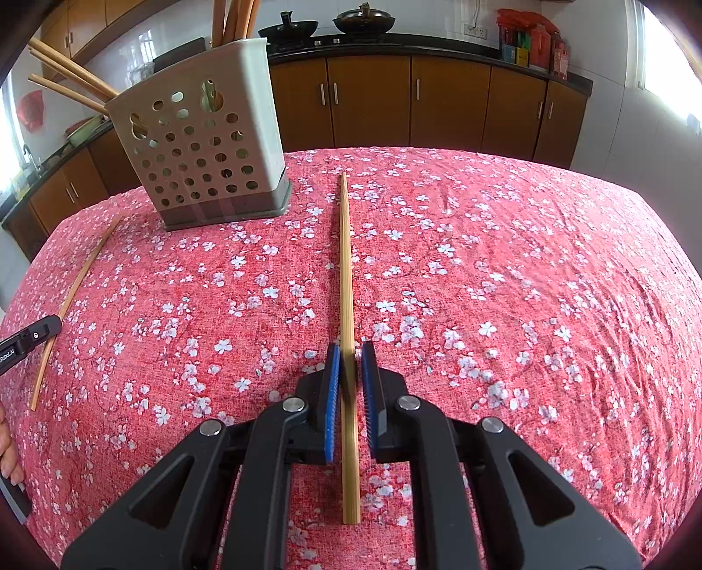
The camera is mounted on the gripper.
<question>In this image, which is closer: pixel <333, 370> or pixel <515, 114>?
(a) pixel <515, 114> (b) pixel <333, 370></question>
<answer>b</answer>
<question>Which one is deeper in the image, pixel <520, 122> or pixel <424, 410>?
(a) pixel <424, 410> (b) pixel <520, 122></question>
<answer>b</answer>
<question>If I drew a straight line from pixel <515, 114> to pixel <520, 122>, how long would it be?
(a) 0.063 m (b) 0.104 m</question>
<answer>a</answer>
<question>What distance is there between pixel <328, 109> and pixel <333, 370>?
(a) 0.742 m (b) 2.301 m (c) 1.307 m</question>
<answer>c</answer>
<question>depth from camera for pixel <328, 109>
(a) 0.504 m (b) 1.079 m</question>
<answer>b</answer>
